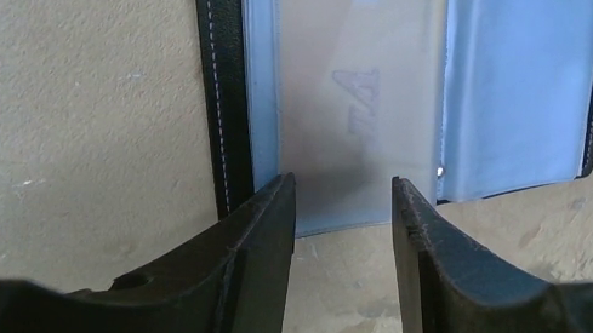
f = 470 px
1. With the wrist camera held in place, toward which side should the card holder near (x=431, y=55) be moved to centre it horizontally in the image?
left
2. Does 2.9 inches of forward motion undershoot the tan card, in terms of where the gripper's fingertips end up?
No.
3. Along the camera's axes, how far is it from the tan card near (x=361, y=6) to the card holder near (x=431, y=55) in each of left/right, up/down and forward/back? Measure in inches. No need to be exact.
right by 1, down by 1, forward by 1
